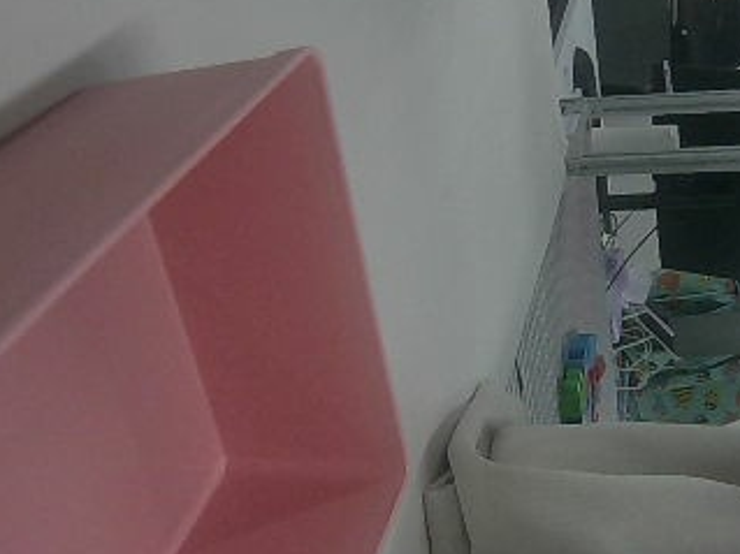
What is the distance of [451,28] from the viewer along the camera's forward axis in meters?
1.041

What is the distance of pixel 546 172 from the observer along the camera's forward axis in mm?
1517

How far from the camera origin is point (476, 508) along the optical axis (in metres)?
0.903

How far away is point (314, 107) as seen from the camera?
1.546 ft

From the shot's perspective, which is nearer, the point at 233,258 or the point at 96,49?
the point at 96,49

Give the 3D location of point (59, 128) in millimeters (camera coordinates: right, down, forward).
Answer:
(-117, -57, 429)

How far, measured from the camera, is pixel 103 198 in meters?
0.345

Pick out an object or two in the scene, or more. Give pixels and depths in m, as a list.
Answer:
- basket (73, 511): 0.467 m

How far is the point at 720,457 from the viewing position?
931mm

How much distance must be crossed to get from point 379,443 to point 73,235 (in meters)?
0.273

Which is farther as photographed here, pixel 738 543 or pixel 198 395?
pixel 738 543

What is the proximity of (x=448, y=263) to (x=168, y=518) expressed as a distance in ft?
1.753

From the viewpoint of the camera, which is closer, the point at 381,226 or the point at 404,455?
the point at 404,455

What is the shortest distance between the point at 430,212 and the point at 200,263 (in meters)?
0.464

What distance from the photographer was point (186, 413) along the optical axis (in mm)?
556

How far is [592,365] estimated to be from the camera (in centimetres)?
175.4

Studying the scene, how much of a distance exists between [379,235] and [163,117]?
433 millimetres

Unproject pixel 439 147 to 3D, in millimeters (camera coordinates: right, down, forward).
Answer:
(65, -122, 999)
